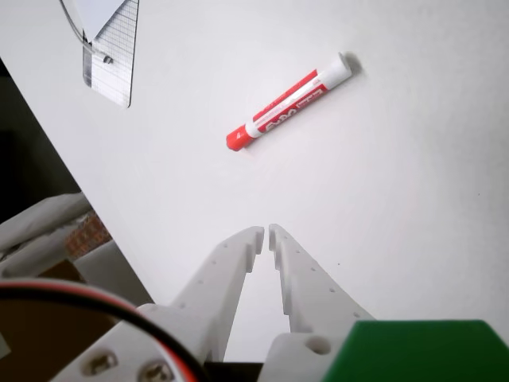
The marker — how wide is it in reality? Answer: That'd be about 1.6 cm.
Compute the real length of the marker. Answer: 11.1 cm, roughly.
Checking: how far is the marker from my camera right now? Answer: 18.8 cm or so.
